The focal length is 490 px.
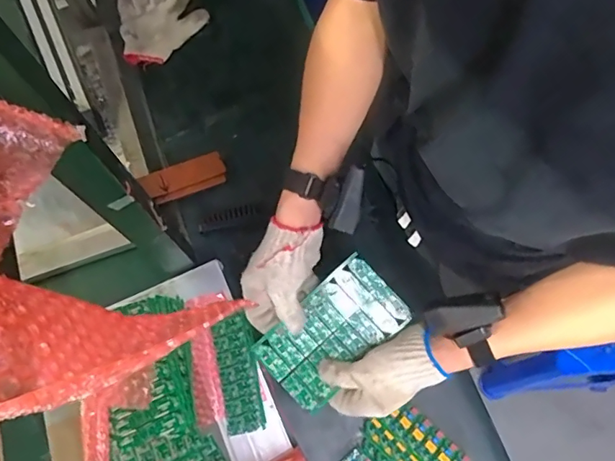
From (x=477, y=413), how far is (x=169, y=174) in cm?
54.6

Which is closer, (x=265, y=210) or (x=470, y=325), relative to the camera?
(x=470, y=325)

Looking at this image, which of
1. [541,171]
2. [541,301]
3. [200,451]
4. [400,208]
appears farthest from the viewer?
[400,208]

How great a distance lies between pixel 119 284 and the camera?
68.6 cm

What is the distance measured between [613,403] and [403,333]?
1.07m

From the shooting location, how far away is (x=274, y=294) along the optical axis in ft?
1.68

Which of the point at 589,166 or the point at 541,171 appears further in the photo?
the point at 541,171

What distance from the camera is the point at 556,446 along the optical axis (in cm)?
125.7

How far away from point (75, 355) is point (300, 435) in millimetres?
440

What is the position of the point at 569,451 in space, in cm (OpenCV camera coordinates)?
(67.4, 56.8, 124.9)

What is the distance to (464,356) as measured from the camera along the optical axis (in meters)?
0.49

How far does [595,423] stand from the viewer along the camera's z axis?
126.3 centimetres

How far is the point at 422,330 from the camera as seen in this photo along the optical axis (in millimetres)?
514

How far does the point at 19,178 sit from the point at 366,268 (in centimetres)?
37.4

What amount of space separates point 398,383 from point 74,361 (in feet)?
1.08

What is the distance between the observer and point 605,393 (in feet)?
4.18

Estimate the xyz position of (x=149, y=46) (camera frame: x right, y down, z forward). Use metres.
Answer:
(-0.275, -0.320, 0.843)

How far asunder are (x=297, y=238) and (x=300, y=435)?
0.28 meters

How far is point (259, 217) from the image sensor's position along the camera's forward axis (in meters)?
0.73

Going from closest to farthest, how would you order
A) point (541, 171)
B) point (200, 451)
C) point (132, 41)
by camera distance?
1. point (541, 171)
2. point (200, 451)
3. point (132, 41)

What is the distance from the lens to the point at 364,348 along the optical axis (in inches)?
21.61

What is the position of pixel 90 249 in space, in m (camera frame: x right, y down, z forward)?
(-0.314, 0.028, 0.702)

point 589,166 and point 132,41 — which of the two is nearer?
point 589,166
